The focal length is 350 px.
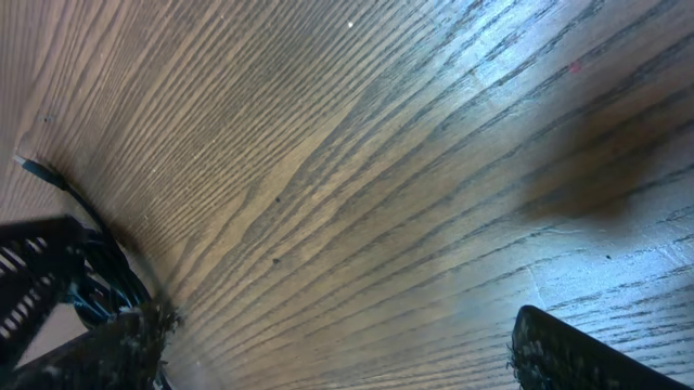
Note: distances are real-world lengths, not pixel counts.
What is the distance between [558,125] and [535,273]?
0.053 m

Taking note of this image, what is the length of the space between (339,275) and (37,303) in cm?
20.9

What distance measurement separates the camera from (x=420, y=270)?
5.82 inches

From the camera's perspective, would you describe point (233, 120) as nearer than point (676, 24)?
No

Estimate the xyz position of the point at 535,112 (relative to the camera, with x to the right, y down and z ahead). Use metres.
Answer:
(0.059, -0.025, 0.108)

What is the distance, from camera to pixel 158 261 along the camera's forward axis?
253mm

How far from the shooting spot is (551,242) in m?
0.119

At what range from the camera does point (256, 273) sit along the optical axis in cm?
20.2

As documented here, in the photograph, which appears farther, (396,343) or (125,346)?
(396,343)

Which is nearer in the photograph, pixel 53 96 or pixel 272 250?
pixel 272 250

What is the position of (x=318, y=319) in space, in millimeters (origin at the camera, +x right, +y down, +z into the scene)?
(-14, 68, 190)

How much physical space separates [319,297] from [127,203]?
16.1 centimetres

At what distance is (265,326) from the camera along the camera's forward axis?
0.217 m

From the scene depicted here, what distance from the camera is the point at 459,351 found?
0.499 feet

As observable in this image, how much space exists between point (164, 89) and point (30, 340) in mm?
187

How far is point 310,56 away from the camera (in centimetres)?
13.9

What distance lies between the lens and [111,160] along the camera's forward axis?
0.784ft

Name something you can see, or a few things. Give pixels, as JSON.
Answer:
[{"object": "cables", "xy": [100, 270]}]
